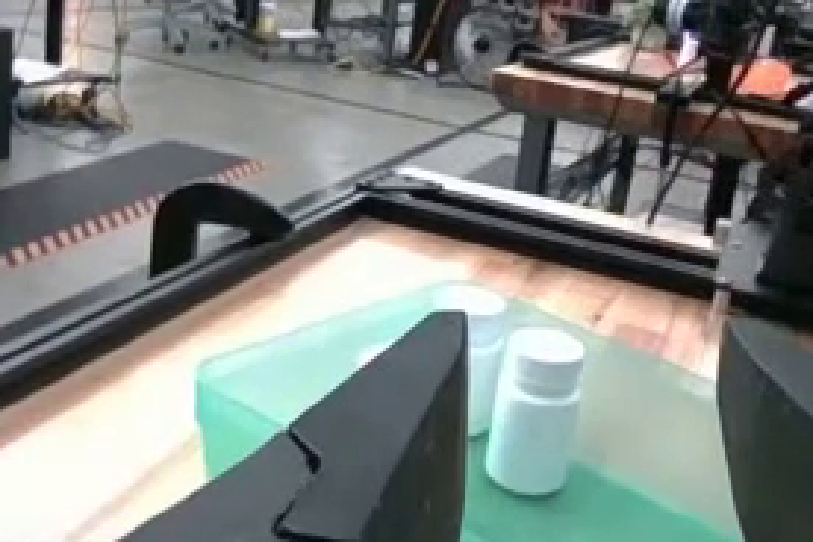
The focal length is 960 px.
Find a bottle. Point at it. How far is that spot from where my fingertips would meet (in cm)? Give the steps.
Where the fingertips would meet: pixel (607, 369), depth ≈ 11.0 cm
Bottle: pixel (543, 375), depth ≈ 44.9 cm
Ahead = object depth - fingertip depth = 44.9 - 11.0 = 33.9 cm
Right of the fingertips ≈ 0.1 cm
Down from the fingertips ≈ 6.2 cm
Total distance = √(ahead² + right² + down²) = √(33.9² + 0.1² + 6.2²) = 34.5 cm
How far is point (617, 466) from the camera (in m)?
0.492
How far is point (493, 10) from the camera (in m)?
4.949
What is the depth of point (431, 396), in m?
0.085
